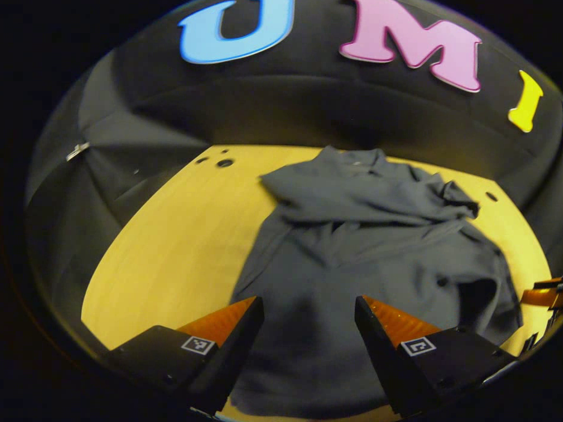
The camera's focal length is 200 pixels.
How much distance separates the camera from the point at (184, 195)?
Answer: Looks like 15.9 in.
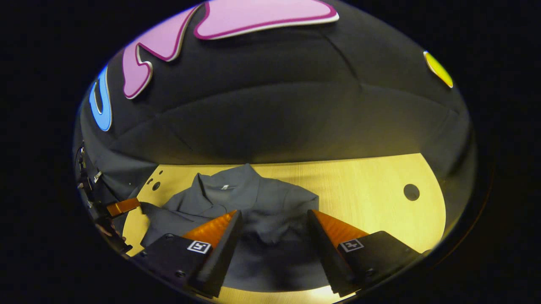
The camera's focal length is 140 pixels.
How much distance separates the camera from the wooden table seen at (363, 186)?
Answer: Looks like 9.6 in.
